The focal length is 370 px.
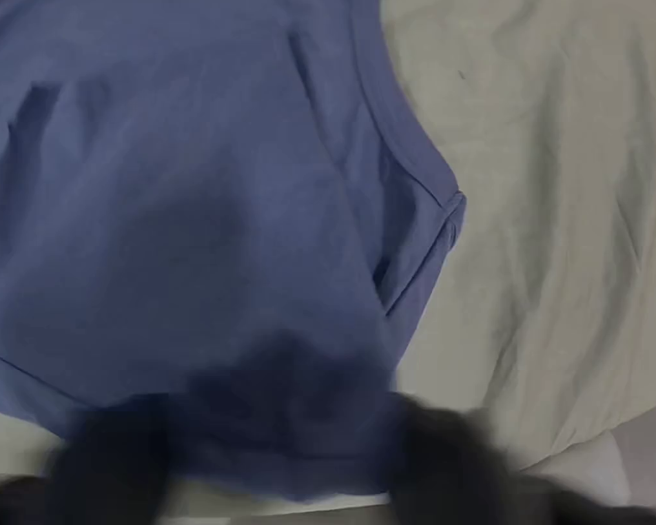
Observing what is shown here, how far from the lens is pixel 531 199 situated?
0.660ft

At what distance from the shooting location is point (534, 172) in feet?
0.681

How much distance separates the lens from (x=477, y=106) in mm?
219

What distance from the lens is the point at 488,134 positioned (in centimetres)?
21.2

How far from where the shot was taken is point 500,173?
0.203 m

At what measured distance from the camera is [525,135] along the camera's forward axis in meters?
0.219

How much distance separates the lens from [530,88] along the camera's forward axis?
0.238m

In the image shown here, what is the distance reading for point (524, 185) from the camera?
0.205 meters
